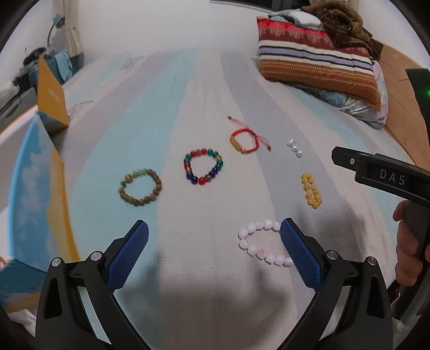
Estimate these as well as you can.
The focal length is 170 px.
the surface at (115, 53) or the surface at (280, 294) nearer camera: The surface at (280, 294)
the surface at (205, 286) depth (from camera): 14.1cm
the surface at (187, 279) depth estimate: 14.4cm
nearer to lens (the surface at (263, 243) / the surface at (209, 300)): The surface at (209, 300)
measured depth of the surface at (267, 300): 13.2cm
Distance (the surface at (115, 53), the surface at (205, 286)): 136.4cm
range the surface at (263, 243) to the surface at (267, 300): 6.9cm
